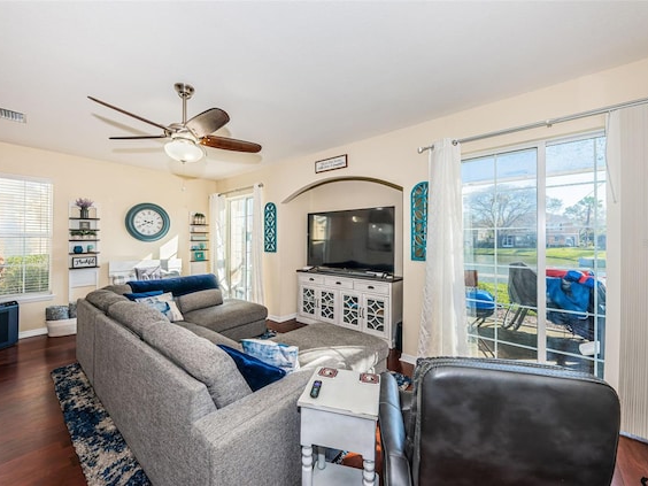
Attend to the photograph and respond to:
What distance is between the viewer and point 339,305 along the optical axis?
3944 mm

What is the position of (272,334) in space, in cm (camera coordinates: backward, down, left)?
(-383, 126, 71)

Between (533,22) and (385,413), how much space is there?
2239 mm

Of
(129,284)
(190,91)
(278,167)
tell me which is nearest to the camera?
(190,91)

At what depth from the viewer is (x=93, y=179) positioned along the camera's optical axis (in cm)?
418

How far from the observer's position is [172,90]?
7.33 feet

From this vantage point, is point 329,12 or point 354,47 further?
point 354,47

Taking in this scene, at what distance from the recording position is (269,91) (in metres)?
2.32

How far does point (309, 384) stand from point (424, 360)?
52cm

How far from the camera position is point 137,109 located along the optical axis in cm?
254

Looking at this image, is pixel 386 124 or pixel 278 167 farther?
pixel 278 167

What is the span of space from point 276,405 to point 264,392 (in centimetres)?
10

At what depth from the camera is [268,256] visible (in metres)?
4.73

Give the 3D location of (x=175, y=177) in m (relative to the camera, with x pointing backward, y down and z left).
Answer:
(-5.12, -1.21, 2.77)

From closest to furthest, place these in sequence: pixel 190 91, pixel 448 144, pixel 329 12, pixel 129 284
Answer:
pixel 329 12 → pixel 190 91 → pixel 448 144 → pixel 129 284

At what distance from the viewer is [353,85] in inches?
89.1

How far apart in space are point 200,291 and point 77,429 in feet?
6.05

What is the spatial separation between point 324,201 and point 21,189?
13.7 ft

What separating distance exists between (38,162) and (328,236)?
413 cm

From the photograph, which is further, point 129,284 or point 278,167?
point 278,167

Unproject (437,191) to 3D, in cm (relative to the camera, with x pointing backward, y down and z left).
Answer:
(-272, -50, -108)

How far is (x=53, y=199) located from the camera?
151 inches

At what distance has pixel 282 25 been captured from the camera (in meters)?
1.60
